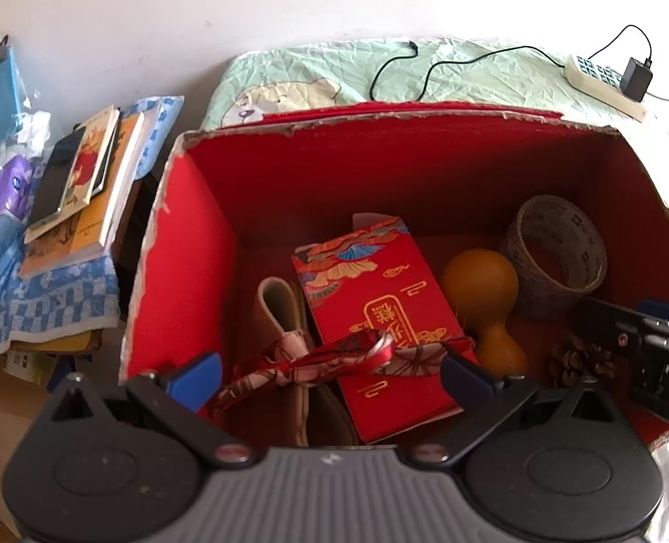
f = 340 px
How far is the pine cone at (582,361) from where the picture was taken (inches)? 7.2 in
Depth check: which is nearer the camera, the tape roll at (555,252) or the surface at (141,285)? The surface at (141,285)
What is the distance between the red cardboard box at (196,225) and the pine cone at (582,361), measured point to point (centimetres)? 27.2 cm
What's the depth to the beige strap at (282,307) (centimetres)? 21.8 cm
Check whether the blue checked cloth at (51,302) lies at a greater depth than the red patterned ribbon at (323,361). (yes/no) Yes
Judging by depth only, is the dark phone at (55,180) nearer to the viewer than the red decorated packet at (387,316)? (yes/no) No
